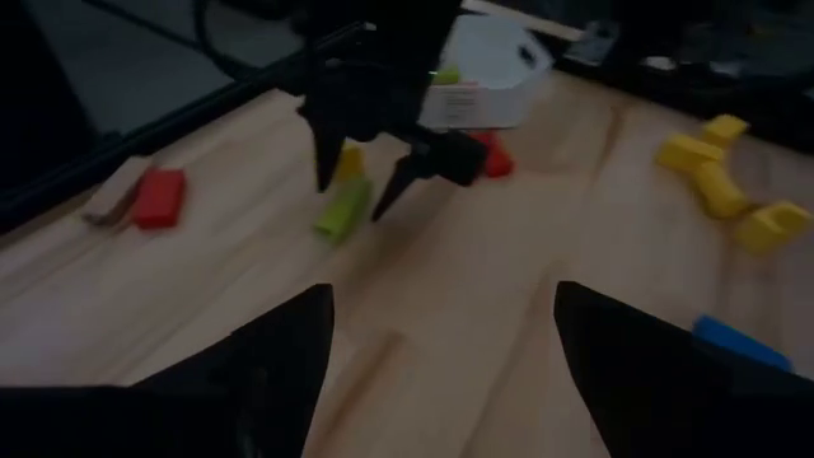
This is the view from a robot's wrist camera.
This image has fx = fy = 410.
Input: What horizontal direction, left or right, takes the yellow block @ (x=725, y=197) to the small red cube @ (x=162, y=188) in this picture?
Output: Left
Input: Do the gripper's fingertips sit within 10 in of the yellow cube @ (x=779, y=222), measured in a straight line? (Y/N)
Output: N
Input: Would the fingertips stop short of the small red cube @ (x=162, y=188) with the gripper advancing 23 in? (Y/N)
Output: N
